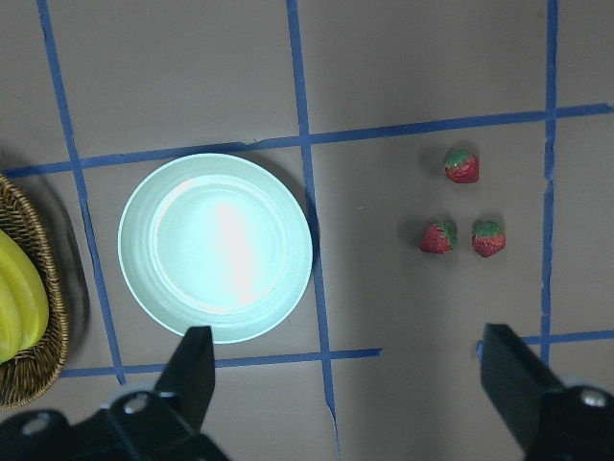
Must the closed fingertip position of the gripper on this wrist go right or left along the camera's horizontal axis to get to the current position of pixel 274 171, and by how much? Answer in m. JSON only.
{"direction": "left", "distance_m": 0.051}

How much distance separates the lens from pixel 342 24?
414 mm

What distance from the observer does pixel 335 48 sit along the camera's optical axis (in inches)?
16.52

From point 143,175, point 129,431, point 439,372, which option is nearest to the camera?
point 129,431

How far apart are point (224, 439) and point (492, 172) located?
42.2 centimetres

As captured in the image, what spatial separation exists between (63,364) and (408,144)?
420mm

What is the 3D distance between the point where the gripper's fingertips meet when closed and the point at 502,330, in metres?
0.052

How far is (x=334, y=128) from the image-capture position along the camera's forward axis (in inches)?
17.20

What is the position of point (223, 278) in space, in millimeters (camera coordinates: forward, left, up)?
(472, 96, -52)

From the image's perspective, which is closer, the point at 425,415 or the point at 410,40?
the point at 410,40

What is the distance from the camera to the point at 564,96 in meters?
0.423

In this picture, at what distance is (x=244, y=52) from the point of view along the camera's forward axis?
423 millimetres

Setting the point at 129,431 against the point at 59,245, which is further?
the point at 59,245

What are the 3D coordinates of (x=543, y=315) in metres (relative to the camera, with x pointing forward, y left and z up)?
(0.477, -0.244, -0.092)

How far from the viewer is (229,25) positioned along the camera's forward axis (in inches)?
16.46

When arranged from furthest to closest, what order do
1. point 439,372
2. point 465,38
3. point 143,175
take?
point 439,372
point 143,175
point 465,38

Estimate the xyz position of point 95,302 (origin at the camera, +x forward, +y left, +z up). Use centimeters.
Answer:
(49.0, 24.0, -8.0)

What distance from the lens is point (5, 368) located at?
0.503 m

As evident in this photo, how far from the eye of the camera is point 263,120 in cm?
43.8

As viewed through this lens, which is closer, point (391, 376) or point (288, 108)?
point (288, 108)

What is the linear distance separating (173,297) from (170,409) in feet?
1.291

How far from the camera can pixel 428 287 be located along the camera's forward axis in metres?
0.474

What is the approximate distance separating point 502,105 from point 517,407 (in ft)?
1.217

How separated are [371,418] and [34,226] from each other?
411mm

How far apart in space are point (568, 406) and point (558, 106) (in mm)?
404

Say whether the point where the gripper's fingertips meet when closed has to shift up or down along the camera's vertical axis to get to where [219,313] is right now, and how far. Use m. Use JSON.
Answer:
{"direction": "down", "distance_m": 0.052}

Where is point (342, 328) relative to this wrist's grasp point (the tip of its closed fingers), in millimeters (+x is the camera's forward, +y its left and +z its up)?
(328, -18, -70)
